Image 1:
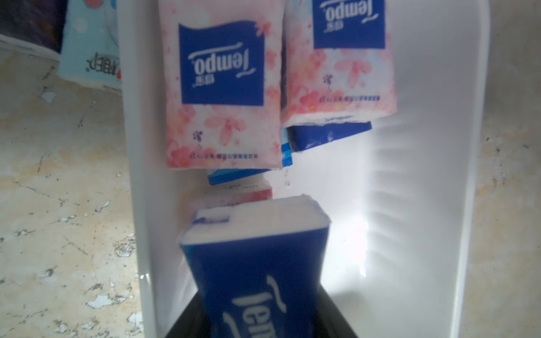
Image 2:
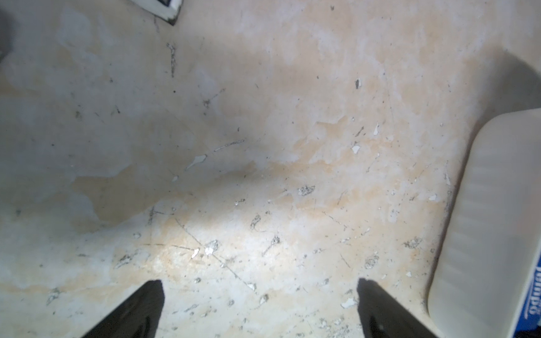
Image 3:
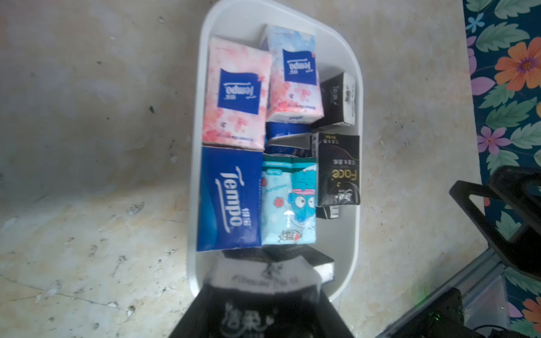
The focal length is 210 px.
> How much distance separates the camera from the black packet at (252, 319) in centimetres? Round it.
7 cm.
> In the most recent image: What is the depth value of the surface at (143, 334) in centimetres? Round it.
18 cm.
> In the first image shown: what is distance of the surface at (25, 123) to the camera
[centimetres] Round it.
12 cm.
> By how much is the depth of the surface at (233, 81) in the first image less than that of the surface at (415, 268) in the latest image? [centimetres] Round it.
28 cm.
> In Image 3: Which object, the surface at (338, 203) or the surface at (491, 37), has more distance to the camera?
The surface at (491, 37).
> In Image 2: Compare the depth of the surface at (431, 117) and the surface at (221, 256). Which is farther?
The surface at (431, 117).
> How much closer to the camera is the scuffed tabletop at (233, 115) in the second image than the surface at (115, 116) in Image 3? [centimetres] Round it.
5 cm.
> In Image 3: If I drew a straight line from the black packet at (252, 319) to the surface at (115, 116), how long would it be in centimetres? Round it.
19 cm.
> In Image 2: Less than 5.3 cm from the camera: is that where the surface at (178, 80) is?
No.
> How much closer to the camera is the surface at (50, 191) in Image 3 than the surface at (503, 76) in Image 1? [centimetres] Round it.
4 cm.
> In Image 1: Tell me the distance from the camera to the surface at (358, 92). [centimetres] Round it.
9 cm.
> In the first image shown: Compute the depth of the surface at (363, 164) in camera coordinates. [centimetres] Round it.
17 cm.
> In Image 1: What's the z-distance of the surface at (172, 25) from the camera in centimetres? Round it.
8 cm.
